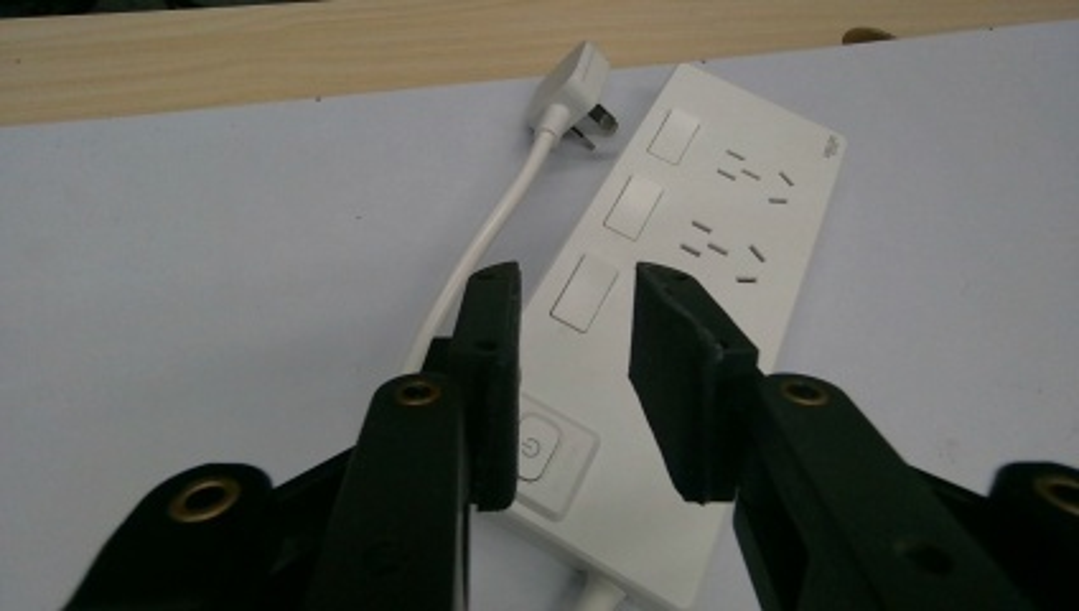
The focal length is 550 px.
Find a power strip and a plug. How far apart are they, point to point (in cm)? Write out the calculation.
Power strip: pixel (708, 202), depth ≈ 22.1 cm
Plug: pixel (563, 105), depth ≈ 23.6 cm
Difference across the image ≈ 7.3 cm
Depth difference = 23.6 - 22.1 = 1.5 cm
Straight-line distance = √(difference across the image² + depth difference²) = √(7.3² + 1.5²) = 7.5 cm
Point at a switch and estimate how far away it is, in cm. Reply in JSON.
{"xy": [640, 197], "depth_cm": 21.8}
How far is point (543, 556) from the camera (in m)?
0.177
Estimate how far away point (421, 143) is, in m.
0.251
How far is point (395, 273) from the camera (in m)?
0.218
